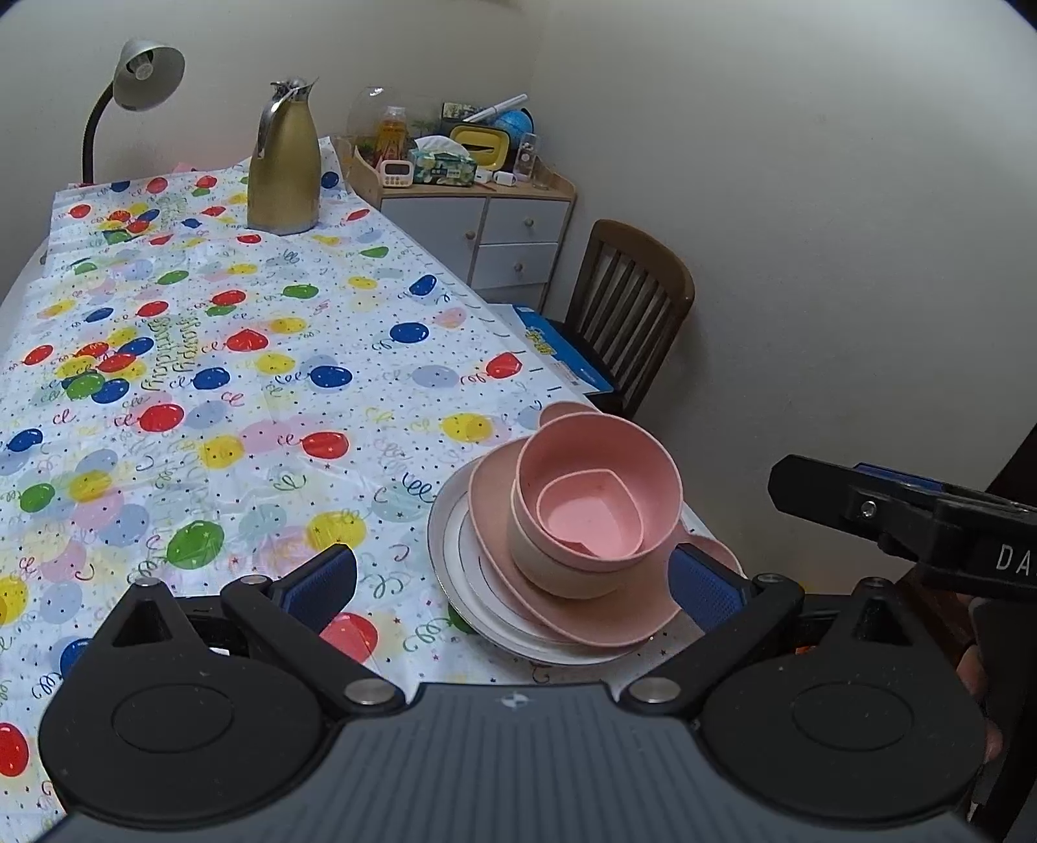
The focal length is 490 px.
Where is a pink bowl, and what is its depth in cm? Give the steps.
Location: (581, 440)
Endpoints: (518, 492), (682, 492)
Apparent size = 682 - 518 = 164 px
Physical size ≈ 10.9 cm
Depth = focal length × physical size / apparent size = 490 × 10.9 / 164 = 32.6 cm
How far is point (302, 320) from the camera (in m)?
0.55
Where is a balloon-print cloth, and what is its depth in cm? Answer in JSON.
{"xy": [225, 399], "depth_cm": 42.2}
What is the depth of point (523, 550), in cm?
31.1
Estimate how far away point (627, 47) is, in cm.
95.4
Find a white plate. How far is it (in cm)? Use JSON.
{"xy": [524, 636], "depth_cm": 30.8}
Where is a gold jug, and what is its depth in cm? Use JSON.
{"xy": [286, 159], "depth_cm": 65.0}
